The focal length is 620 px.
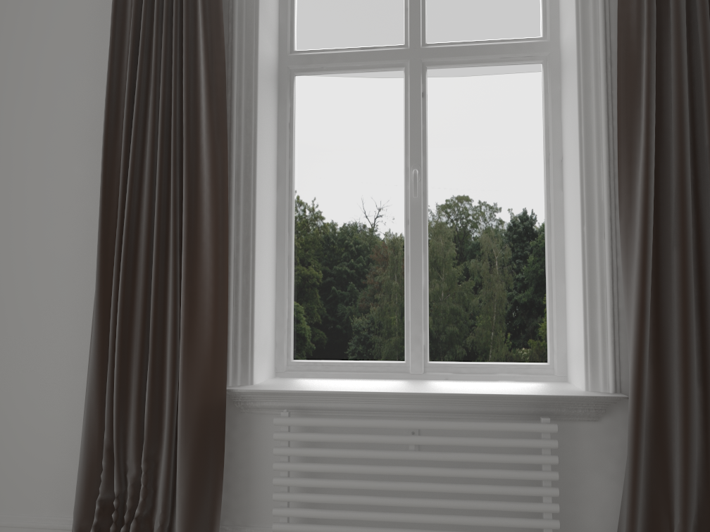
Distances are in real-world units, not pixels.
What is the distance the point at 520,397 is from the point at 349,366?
731 millimetres

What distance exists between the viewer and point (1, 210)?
232 centimetres

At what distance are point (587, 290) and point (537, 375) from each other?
0.44 m

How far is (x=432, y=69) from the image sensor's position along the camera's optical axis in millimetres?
2505

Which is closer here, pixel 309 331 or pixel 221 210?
pixel 221 210

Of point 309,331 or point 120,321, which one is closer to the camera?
point 120,321

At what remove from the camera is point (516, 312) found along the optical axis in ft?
7.83

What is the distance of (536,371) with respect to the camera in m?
2.34

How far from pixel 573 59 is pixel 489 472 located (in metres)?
1.42

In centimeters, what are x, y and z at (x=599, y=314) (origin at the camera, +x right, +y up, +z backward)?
(79, -16, -202)

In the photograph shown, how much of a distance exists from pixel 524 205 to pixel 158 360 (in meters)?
1.45

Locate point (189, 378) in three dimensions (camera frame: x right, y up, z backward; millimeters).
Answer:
(-532, -362, -2015)

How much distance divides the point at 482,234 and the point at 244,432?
1.15 meters

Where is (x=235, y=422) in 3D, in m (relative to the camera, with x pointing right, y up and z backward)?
(-0.41, -0.54, -2.14)

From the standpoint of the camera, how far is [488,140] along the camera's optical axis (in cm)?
245

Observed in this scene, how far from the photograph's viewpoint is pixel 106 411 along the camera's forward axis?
209 cm

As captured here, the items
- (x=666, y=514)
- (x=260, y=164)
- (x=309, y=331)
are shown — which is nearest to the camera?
(x=666, y=514)

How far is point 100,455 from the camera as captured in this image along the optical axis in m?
2.09

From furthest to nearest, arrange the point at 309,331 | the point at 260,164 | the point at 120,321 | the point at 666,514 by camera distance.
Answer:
the point at 309,331 → the point at 260,164 → the point at 120,321 → the point at 666,514

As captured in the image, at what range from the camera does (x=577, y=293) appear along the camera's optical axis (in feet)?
6.98

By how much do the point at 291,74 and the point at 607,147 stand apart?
1268 millimetres

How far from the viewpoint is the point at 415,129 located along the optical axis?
2.46 meters
